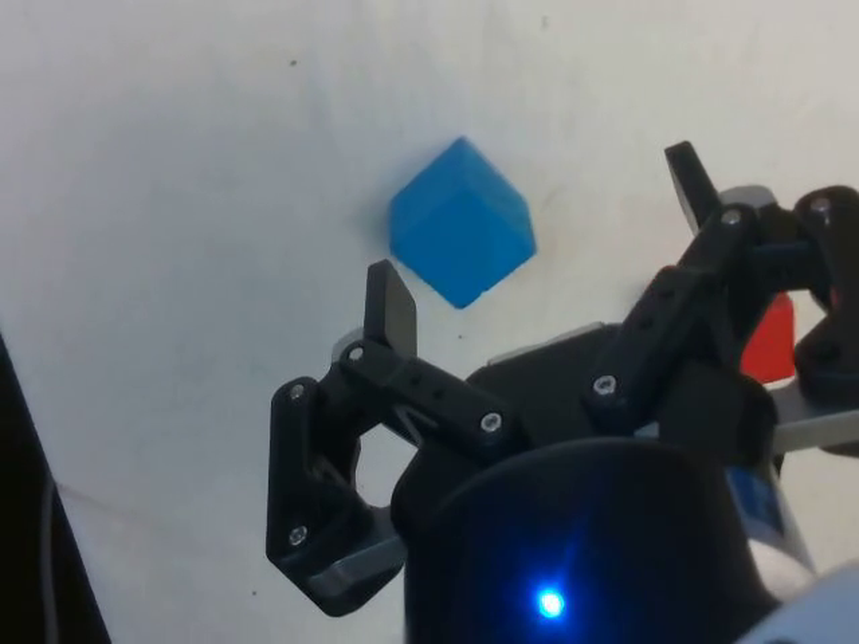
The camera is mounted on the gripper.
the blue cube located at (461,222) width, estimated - 6.5 centimeters
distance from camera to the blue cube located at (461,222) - 36.5 centimeters
